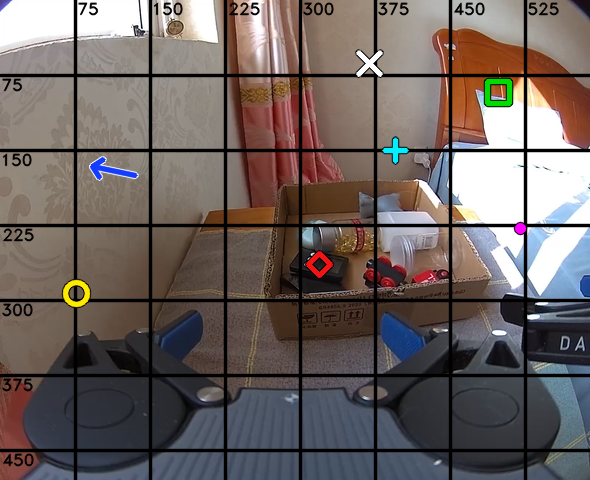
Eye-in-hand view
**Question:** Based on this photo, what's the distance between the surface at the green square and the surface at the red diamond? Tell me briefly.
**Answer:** Approximately 147 centimetres.

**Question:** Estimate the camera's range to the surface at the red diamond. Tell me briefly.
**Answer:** Depth: 35 centimetres.

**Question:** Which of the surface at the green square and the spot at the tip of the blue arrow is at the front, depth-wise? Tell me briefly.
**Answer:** The spot at the tip of the blue arrow is closer.

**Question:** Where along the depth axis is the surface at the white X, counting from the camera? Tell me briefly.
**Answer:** It's roughly 111 centimetres from the lens.

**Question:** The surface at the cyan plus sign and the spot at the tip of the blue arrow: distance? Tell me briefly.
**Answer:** My estimate is 149 centimetres.

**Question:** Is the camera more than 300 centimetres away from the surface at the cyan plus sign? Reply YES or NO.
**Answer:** NO

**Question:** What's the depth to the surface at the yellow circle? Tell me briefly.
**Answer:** The camera is 20 centimetres from the surface at the yellow circle.

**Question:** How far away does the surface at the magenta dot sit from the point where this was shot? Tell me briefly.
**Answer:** I'd say 66 centimetres.

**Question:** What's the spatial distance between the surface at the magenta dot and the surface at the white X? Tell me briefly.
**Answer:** ~103 centimetres

